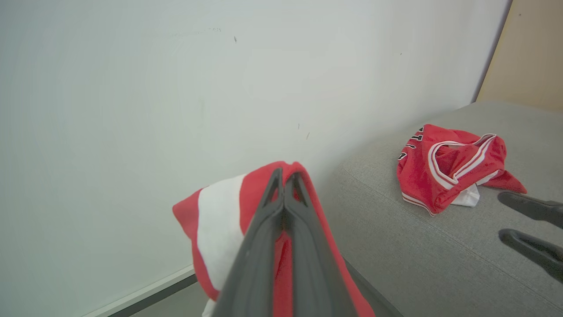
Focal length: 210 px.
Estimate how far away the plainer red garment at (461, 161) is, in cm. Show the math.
Real size ≈ 19.9 cm
Opposite edges: (398, 178), (505, 151)
Size in pixels = √((505 - 398)² + (178 - 151)²) = 110 px
Depth = focal length · real size / size in pixels = 210 · 19.9 / 110 = 38.0 cm
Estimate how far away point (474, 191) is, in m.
0.37
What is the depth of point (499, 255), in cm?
29.8
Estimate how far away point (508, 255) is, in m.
0.29
